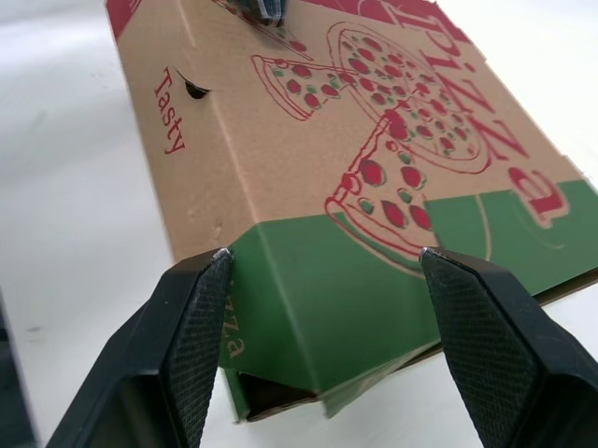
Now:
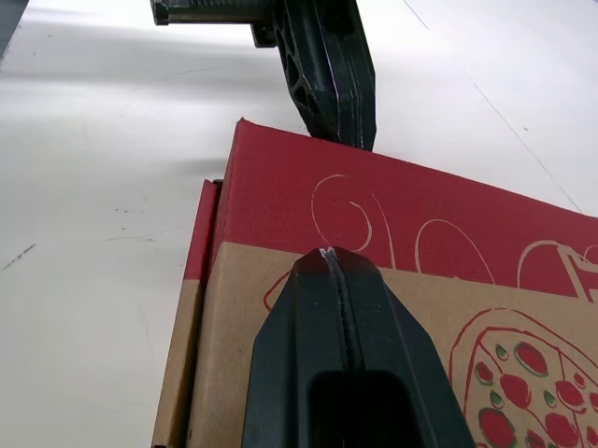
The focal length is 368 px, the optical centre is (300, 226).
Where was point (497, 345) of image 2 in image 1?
[352, 36]
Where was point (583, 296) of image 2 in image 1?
[398, 24]
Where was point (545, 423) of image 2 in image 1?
[384, 67]
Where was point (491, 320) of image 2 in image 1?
[346, 26]
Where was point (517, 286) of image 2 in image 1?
[358, 14]
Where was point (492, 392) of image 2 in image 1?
[353, 53]
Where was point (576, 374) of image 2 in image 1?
[397, 53]
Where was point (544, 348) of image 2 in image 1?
[379, 41]
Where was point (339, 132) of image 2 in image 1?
out of view
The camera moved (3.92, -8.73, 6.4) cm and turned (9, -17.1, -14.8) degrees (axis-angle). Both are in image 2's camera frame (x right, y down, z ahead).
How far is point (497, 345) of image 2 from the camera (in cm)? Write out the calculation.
Match in image 1: (352, 36)
Lens distortion: small
Corrected for the turn = (352, 36) rotated by (-9, 17.1, 14.8) degrees = (508, 122)
Disparity in y = 122 - 345 = -223 px
Pixels from centre = 122 - 226 = -104 px
Depth = (focal length * move down - pixels from centre * move ahead) / disparity = (368 * (-8.73) - (-104) * 6.4) / (-223) = (-3212.64 - (-665.6)) / (-223) = -2547.04 / (-223) = 11.4 cm
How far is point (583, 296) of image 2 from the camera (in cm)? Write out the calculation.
Match in image 1: (398, 24)
Lens distortion: small
Corrected for the turn = (398, 24) rotated by (-9, 17.1, 14.8) degrees = (565, 117)
Disparity in y = 117 - 296 = -179 px
Pixels from centre = 117 - 226 = -109 px
Depth = (focal length * move down - pixels from centre * move ahead) / disparity = (368 * (-8.73) - (-109) * 6.4) / (-179) = (-3212.64 - (-697.6)) / (-179) = -2515.04 / (-179) = 14.1 cm
